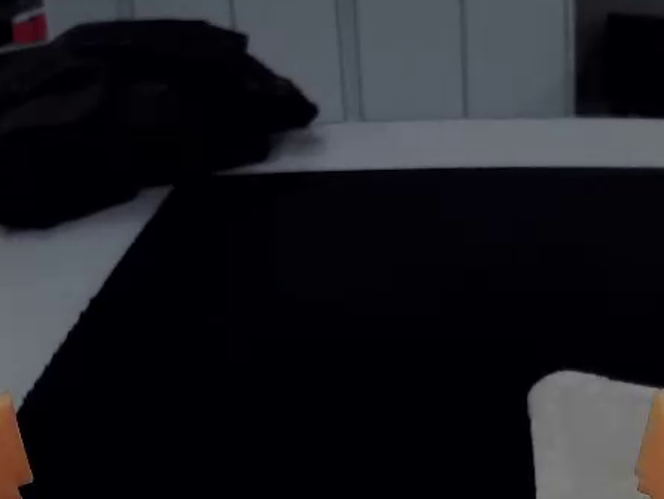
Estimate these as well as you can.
> Going by depth from the camera, is the spot at pixel (320, 103) the nearer one relative to the spot at pixel (584, 124)? Yes or no?
no
> Distance from camera to the spot at pixel (358, 0): does it exceed 20 ft? Yes or no?
no
> The spot at pixel (17, 288) is how far from the camera?
roughly 2.3 ft
